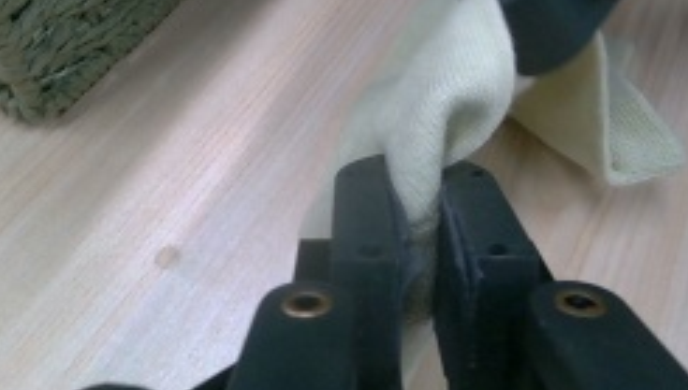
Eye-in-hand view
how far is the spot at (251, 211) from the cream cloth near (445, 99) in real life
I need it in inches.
Approx. 3.0in.
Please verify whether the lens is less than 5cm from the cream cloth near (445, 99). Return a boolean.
False
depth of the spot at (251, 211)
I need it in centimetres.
Approx. 15.8cm.
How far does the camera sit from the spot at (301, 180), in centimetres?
Approx. 16.4cm.
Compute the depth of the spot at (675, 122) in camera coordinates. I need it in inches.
Approx. 7.4in.
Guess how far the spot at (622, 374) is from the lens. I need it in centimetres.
Approx. 5.9cm.
